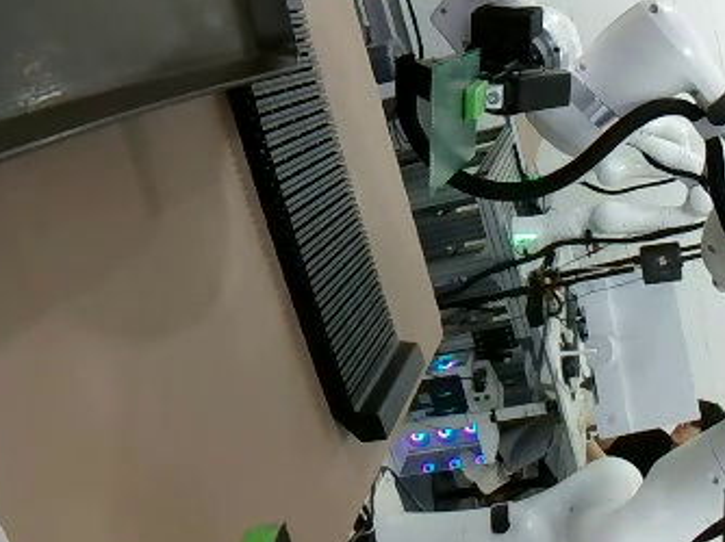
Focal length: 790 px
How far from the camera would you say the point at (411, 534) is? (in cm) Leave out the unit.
103.7
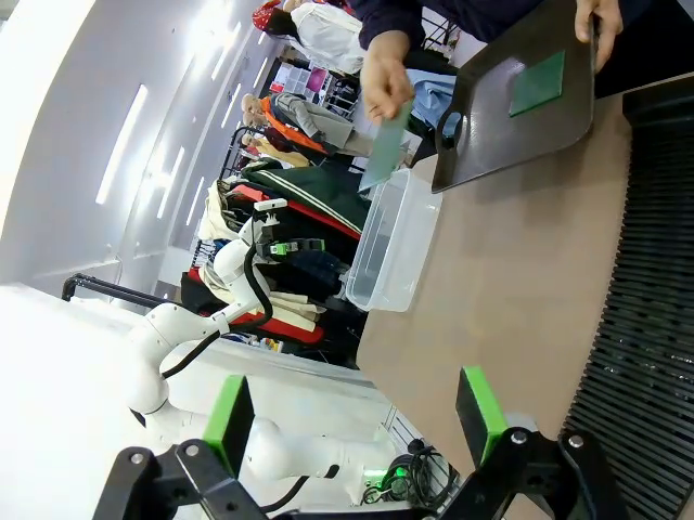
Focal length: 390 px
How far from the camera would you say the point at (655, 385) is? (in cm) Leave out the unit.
27.3
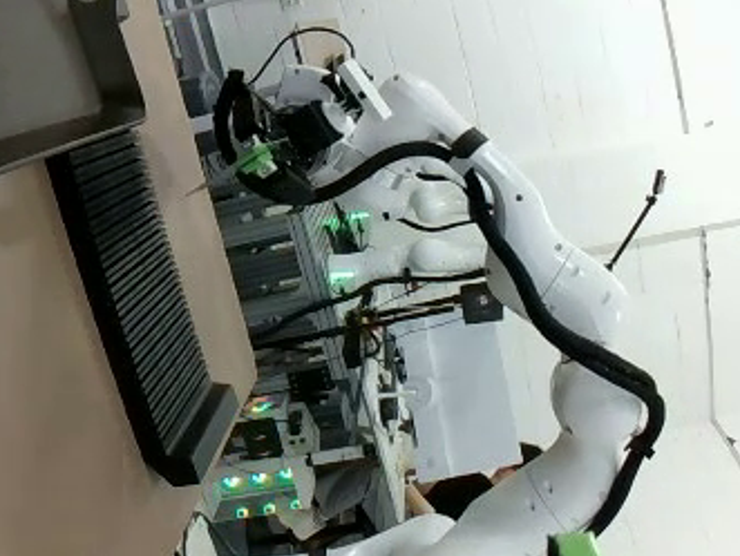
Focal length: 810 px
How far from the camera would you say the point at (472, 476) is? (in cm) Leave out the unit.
286.6
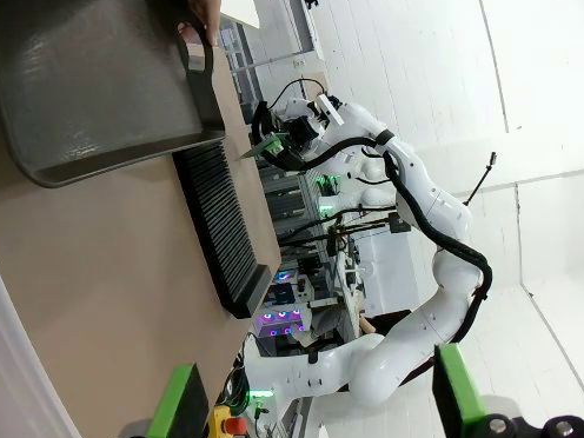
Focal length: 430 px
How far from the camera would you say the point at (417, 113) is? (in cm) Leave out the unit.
409.5
